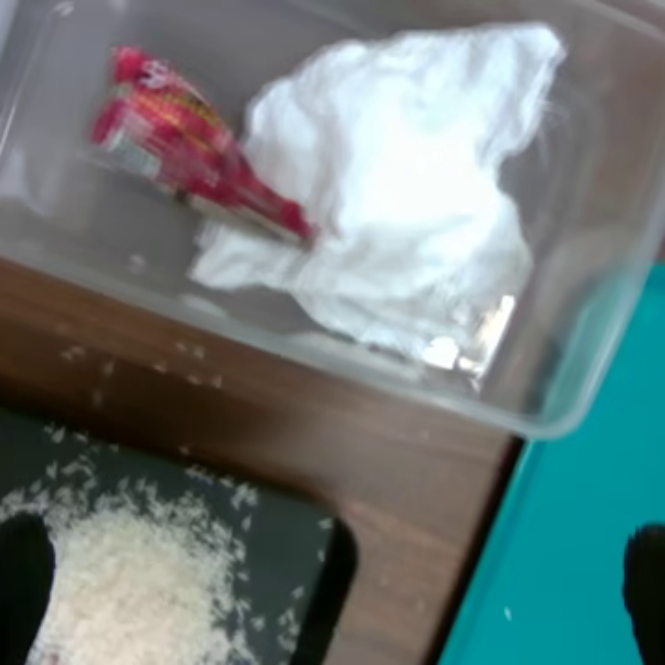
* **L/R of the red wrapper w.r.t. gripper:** left
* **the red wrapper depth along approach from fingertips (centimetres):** 25
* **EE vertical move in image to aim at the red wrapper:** up
